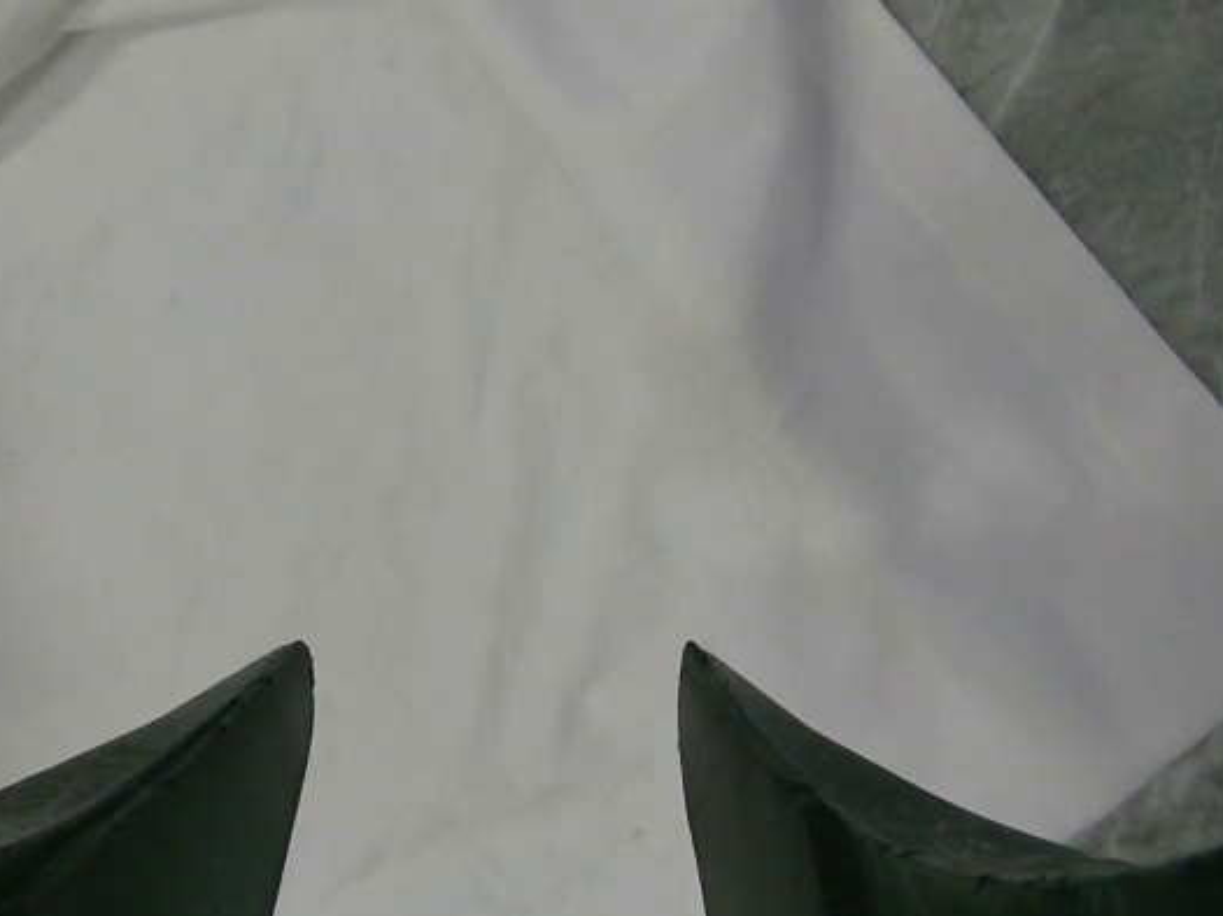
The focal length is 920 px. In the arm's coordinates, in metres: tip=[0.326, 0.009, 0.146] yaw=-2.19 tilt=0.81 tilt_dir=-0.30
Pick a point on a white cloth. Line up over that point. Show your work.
White cloth: at (492, 350)
Spot straight below the gripper: (650, 566)
Error right in the picture ≈ -0.050 m
Error up in the picture ≈ 0.065 m
Picture right, in the arm's axes = (cos(yaw), sin(yaw)) = (cos(-2.19), sin(-2.19)) = (-0.580, -0.814)
Picture up, in the arm's axes = (-sin(yaw), cos(yaw)) = (0.814, -0.580)
Move = error right × picture right + error up × picture up = -0.050 × (-0.580, -0.814) + 0.065 × (0.814, -0.580) = (0.082, 0.003) m
Target = tip + move = (0.326, 0.009) + (0.082, 0.003) = (0.408, 0.012) m
Length of the move = √(0.082² + 0.003²) = 0.082 m
Already lined up (within 0.02 m)? 0.082 ≥ 0.02, so no
